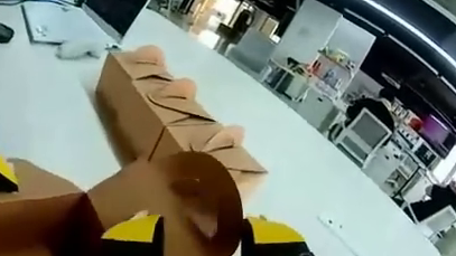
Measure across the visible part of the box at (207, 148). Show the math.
True size ≈ 12.9 cm
Edge pixels: (164, 129), (266, 174)
Size in the image = √((266 - 164)² + (174 - 129)²) = 111 px
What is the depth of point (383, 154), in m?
2.248
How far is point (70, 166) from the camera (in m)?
0.237
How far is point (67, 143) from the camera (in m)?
0.262
